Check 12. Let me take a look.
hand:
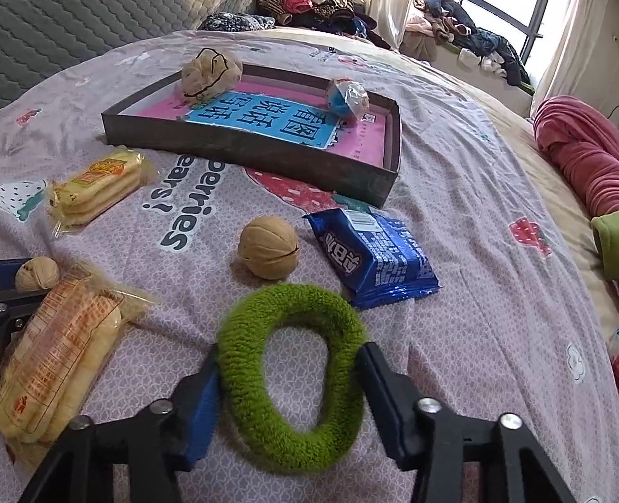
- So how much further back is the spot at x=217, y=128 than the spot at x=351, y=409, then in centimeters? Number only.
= 11.7
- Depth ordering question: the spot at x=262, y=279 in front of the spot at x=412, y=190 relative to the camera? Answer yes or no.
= yes
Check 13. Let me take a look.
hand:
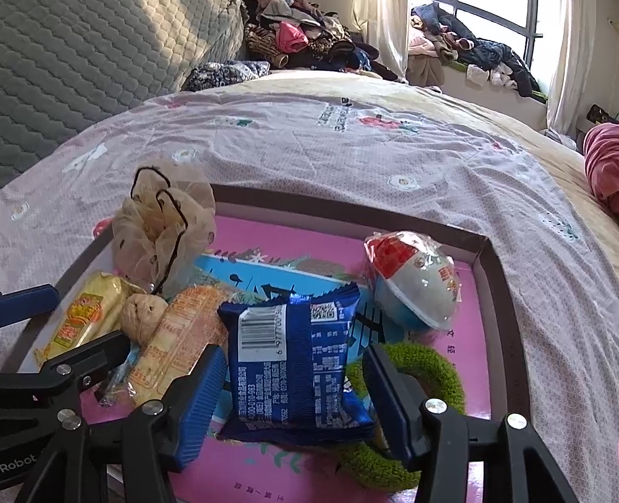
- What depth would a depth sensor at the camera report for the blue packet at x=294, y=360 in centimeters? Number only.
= 11.7
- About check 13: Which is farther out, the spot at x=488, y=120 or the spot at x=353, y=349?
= spot at x=488, y=120
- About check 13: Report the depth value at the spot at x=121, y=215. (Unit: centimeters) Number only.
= 19.2
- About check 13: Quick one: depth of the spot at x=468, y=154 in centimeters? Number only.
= 42.0
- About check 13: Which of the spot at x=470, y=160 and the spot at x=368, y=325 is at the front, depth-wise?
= spot at x=368, y=325
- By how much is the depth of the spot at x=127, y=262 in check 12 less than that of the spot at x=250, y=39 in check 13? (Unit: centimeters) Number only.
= 110.1
